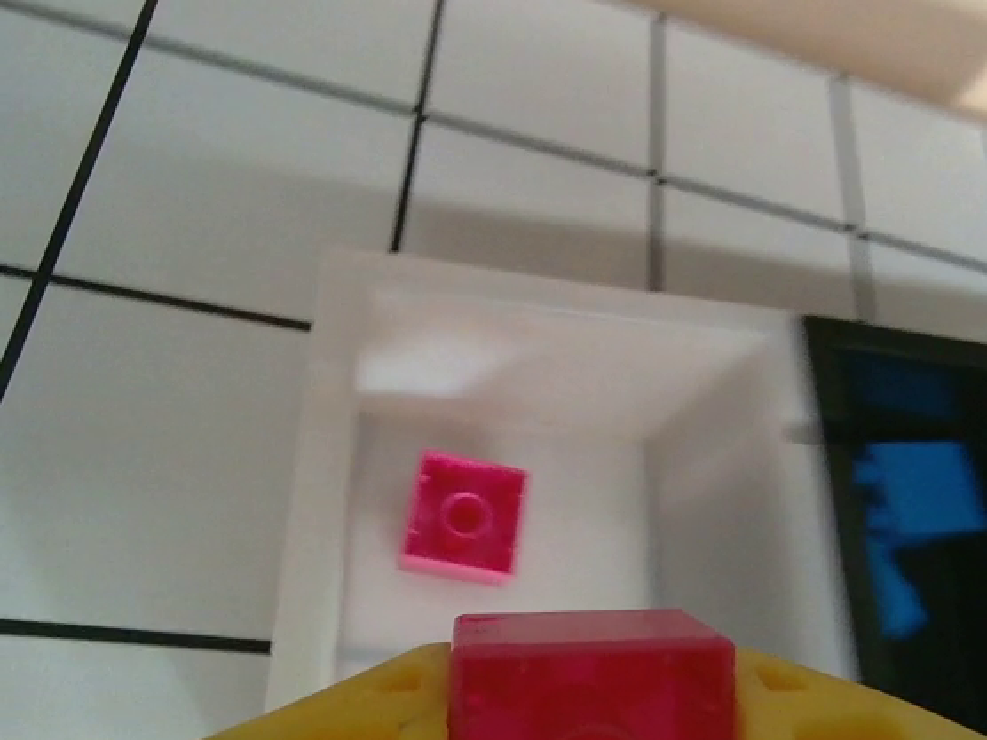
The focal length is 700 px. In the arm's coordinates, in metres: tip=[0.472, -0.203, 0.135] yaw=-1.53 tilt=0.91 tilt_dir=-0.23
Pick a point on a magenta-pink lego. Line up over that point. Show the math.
Magenta-pink lego: at (592, 684)
Where the gripper would land: (575, 685)
Error right in the image ≈ -0.010 m, after correcting for the viewing angle (in raw pixels, the point is right of the landing spot)
Error up in the image ≈ -0.002 m
Image right, in the arm's axes = (cos(yaw), sin(yaw)) = (cos(-1.53), sin(-1.53)) = (0.041, -0.999)
Image up, in the arm's axes = (-sin(yaw), cos(yaw)) = (0.999, 0.041)
Move = error right · image right + error up · image up = -0.010 · (0.041, -0.999) + (-0.002) · (0.999, 0.041) = (-0.002, 0.010) m
Target = tip + move = (0.472, -0.203) + (-0.002, 0.010) = (0.470, -0.193) m
Distance to move = √((-0.002)² + 0.010²) = 0.010 m
Lined up already (within 0.02 m)? 0.010 < 0.02, so yes
